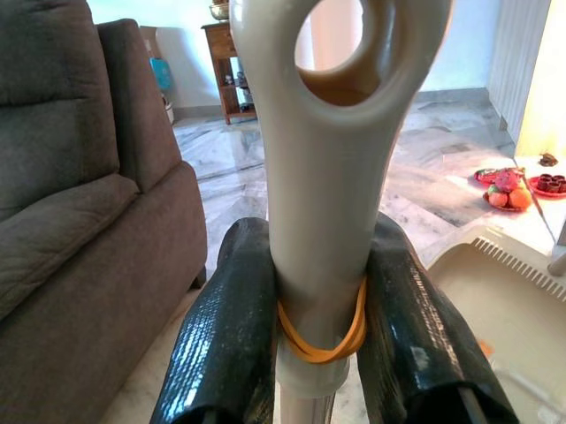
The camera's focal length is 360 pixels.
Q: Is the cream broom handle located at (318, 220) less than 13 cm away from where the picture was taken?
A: yes
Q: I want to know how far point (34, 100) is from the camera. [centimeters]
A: The depth is 79.4 cm.
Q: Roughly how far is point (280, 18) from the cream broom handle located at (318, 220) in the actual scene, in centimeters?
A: I'd say 4.5 cm.
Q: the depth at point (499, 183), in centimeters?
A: 141.5 cm.
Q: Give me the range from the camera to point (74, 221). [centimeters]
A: I'd estimate 75.4 cm.
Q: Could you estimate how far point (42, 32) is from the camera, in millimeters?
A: Close to 765 mm.
